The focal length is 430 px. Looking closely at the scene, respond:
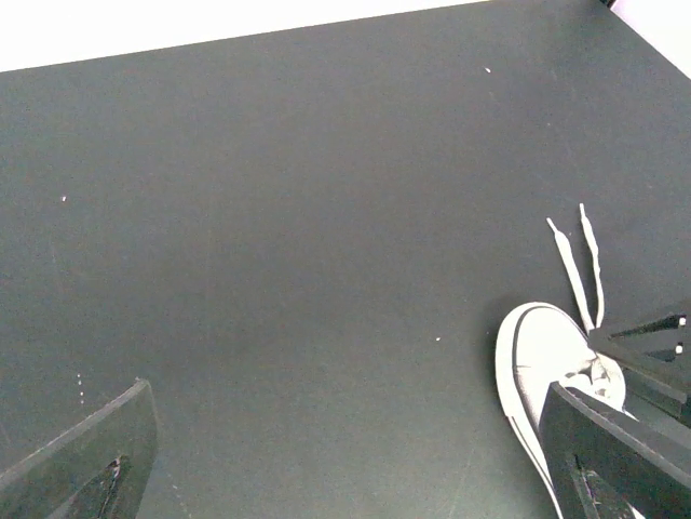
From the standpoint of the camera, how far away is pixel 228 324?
1.129 ft

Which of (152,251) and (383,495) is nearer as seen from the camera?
(383,495)

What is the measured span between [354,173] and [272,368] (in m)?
0.215

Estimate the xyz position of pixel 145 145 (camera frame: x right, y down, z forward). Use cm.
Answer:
(-20.2, -11.7, 42.0)

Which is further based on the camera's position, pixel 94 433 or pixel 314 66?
pixel 314 66

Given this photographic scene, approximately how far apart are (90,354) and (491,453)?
316mm

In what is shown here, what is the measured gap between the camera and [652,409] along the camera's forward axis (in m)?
0.356

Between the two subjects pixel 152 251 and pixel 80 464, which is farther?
pixel 152 251

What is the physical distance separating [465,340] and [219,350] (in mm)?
206

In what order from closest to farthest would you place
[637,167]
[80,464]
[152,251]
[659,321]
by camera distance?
[80,464]
[659,321]
[152,251]
[637,167]

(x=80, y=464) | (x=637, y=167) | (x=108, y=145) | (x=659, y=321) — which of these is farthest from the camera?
(x=637, y=167)

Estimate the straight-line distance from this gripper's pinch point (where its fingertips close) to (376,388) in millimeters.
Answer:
249

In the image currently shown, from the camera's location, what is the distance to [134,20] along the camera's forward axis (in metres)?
0.458

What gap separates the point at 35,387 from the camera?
0.993 feet

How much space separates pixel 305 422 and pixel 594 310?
287 mm

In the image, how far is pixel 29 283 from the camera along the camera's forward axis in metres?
0.338

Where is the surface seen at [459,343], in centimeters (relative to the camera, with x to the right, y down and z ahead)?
(9.7, 6.9, 36.3)

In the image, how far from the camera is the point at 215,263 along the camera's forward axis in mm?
369

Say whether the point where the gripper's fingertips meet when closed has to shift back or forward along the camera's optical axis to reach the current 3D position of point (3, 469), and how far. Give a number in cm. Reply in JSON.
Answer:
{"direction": "back", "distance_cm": 3.7}

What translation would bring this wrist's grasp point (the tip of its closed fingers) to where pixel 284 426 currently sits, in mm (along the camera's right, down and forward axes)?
(-47, 88, 217)

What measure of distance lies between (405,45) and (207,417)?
50.3 centimetres

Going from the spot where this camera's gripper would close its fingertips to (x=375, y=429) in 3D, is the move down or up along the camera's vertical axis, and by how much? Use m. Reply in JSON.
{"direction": "down", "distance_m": 0.094}

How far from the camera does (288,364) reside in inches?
13.18

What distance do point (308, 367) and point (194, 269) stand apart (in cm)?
12.9

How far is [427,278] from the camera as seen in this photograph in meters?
0.389

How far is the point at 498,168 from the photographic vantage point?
0.469 m

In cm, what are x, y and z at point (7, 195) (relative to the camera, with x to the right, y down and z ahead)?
(-30.4, -6.0, 37.4)
